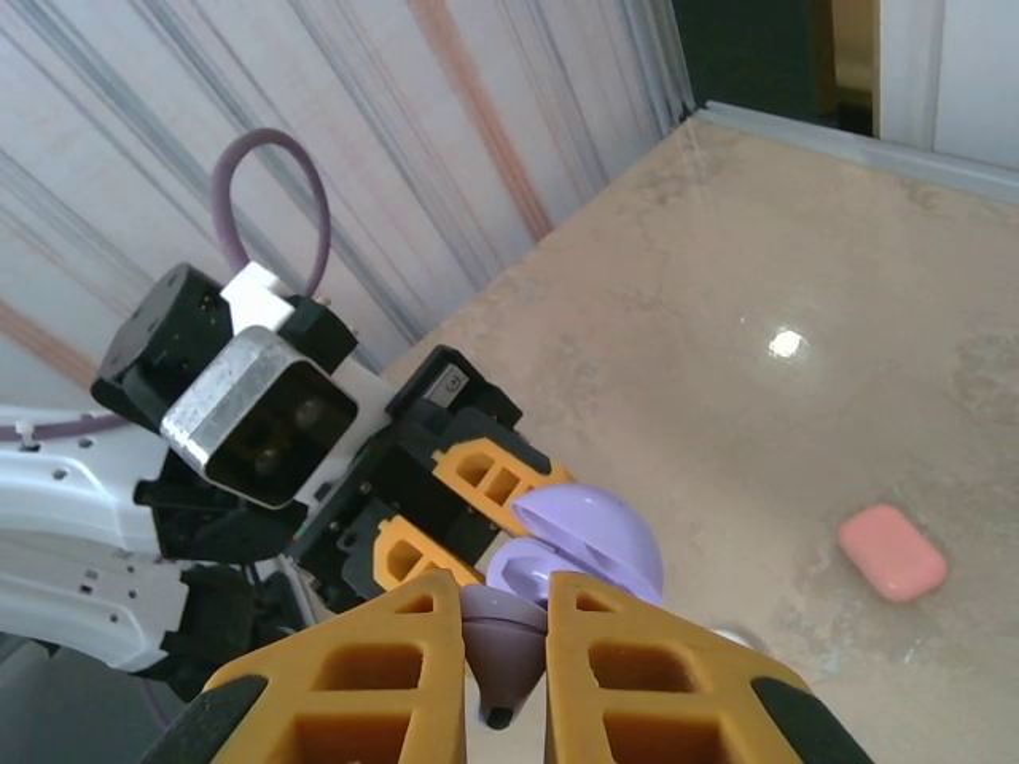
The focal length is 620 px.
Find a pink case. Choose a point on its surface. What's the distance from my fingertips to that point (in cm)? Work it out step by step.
Where the fingertips would meet: at (518, 616), depth ≈ 9.4 cm
Pink case: at (889, 549), depth ≈ 39.8 cm
Ahead = object depth − fingertip depth = 39.8 − 9.4 = 30.4 cm
Right of the fingertips ≈ 24.3 cm
Down from the fingertips ≈ 7.4 cm
Total distance = √(ahead² + right² + down²) = √(30.4² + 24.3² + 7.4²) = 39.6 cm
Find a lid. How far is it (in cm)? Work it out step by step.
Position in the image: (581, 521)
Edge pixels: (535, 490), (663, 575)
Apparent size = √((663 − 535)² + (575 − 490)²) = 154 px
Physical size ≈ 3.9 cm
Distance from the camera = focal length × physical size ÷ apparent size = 620 × 3.9 ÷ 154 = 15.7 cm
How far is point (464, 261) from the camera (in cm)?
82.3
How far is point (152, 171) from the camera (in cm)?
59.7
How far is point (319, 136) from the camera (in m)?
0.659
